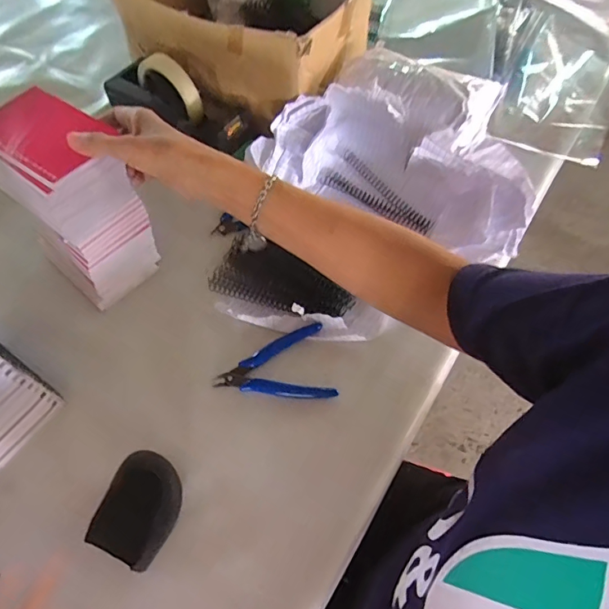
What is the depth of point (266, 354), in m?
0.465
